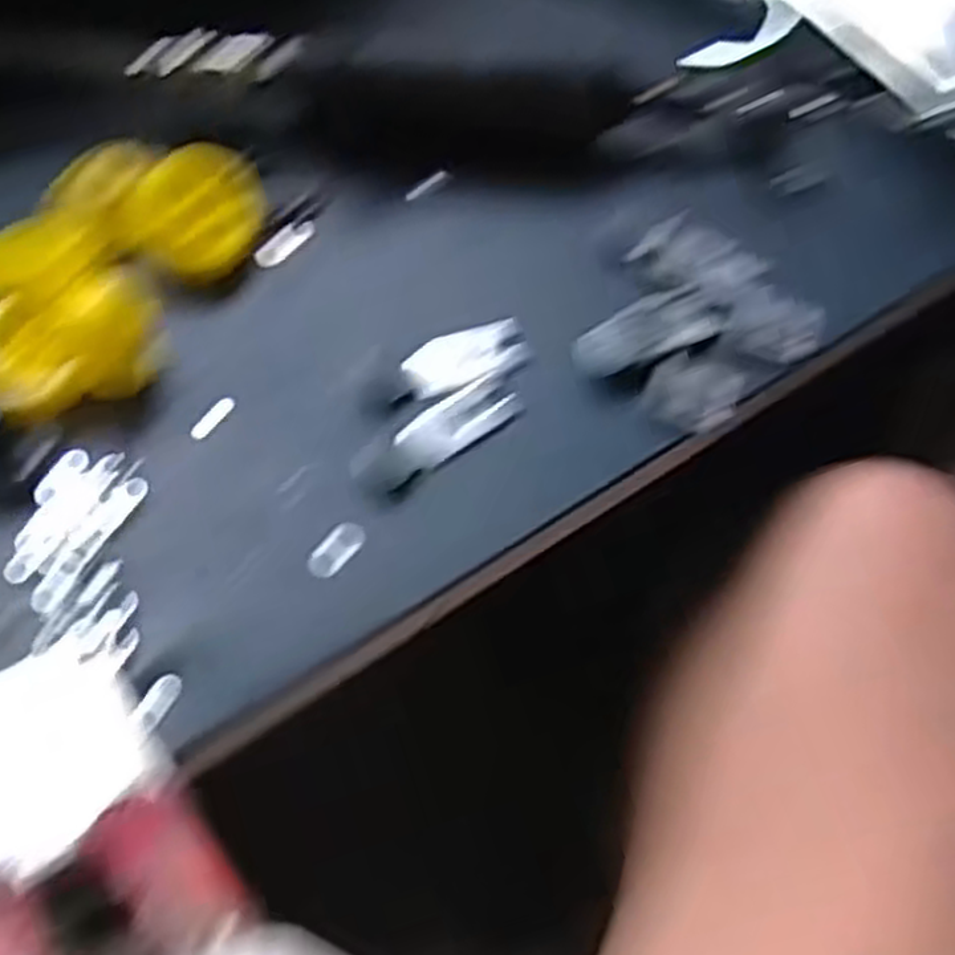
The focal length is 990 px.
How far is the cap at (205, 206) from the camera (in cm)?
40.4
